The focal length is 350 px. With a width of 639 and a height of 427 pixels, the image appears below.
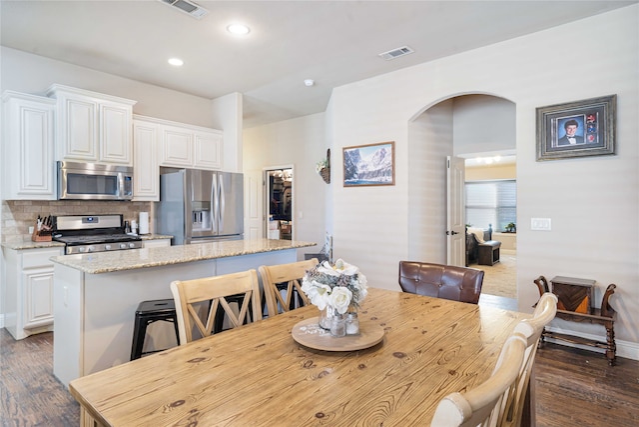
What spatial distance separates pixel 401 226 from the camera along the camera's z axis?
162 inches

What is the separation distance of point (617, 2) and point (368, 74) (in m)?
2.30

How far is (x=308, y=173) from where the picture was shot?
6176 millimetres

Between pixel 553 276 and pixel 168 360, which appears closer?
pixel 168 360

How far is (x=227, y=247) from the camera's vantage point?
9.57 feet

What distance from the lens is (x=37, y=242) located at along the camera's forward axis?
11.3ft

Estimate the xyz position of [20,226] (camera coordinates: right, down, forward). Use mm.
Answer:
(-3168, 137, 3684)

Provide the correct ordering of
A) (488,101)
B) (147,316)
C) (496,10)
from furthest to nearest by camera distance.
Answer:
(488,101) > (496,10) > (147,316)

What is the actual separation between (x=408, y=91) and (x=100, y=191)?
3.71m

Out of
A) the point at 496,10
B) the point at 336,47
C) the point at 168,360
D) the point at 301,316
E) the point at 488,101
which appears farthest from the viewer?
the point at 488,101

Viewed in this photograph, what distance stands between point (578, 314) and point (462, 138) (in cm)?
263

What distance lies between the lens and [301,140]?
6281 millimetres

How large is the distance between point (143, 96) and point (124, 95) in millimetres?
242

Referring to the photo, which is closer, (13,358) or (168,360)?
(168,360)

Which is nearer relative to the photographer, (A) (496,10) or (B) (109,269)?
(B) (109,269)

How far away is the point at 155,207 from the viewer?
4.76 m

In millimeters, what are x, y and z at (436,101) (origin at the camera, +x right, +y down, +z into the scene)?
(1308, -1247, 3877)

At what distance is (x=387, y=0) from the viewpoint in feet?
8.93

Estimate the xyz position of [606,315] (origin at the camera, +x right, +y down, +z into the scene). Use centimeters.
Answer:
(229, 81, 278)

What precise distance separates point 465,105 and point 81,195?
4.79 m

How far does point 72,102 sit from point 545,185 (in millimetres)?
4796

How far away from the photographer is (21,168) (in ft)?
11.3

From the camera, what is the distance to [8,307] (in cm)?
348
